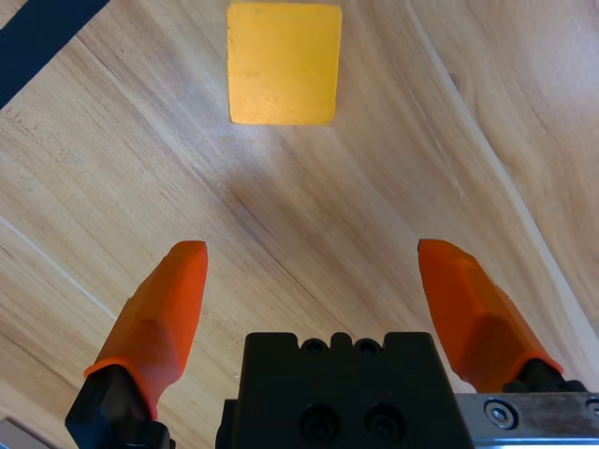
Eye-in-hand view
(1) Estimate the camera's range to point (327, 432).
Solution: Approximately 0.066 metres.
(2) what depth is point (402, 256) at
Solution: Close to 0.200 metres.
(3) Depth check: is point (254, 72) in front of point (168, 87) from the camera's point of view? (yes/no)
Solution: yes
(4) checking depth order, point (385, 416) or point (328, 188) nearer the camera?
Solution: point (385, 416)
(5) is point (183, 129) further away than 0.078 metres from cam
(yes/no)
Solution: yes
